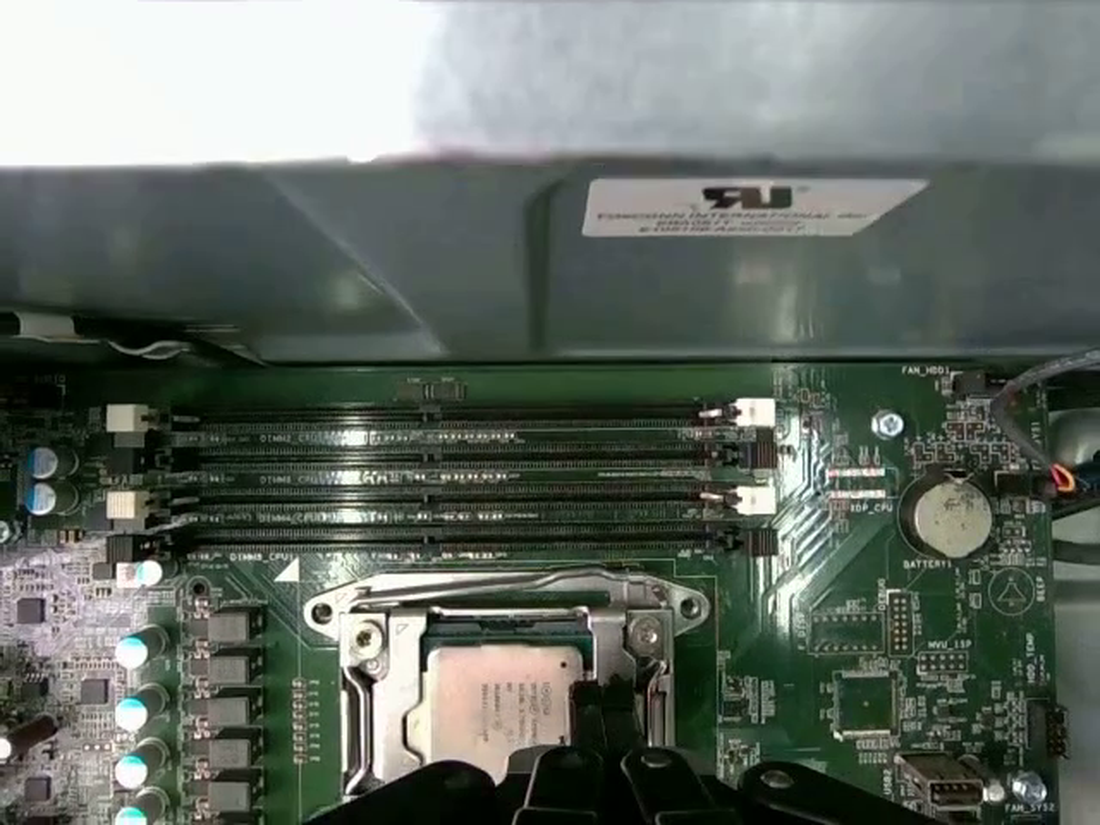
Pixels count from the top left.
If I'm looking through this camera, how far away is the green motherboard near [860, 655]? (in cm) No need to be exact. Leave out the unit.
18
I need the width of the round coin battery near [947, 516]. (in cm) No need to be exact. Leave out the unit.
2
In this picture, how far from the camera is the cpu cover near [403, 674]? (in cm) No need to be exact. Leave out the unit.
17
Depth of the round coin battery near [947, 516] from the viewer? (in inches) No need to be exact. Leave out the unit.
7
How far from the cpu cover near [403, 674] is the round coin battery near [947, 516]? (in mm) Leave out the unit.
142
